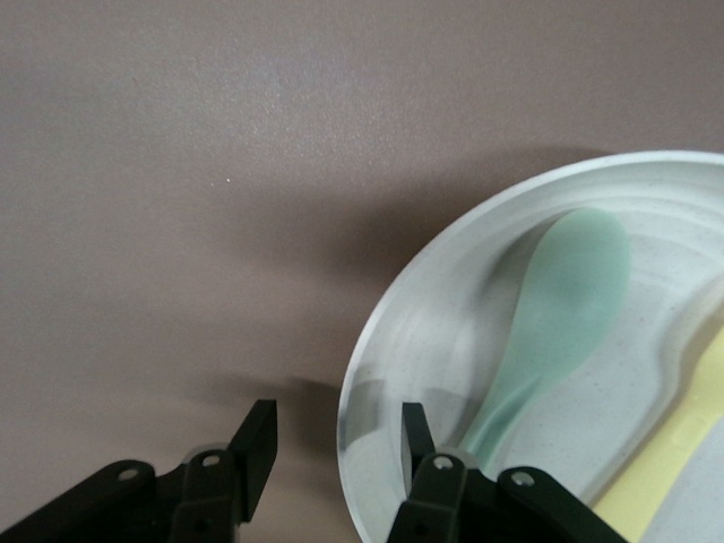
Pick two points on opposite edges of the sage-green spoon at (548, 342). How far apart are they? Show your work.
Actual size ~ 3.0 cm
Endpoints: (511, 328), (587, 357)
Size in the image = sqrt((587 - 511)**2 + (357 - 328)**2) = 81 px
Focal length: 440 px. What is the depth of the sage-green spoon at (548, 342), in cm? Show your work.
Distance from the camera = focal length * actual size / size in the image = 440 * 3.0 / 81 = 16.3 cm
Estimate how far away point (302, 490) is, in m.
0.19
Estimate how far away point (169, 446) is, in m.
0.19
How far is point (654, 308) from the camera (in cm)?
16.5
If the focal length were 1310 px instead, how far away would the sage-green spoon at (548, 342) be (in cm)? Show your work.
Distance from the camera = focal length * actual size / size in the image = 1310 * 3.0 / 81 = 48.5 cm
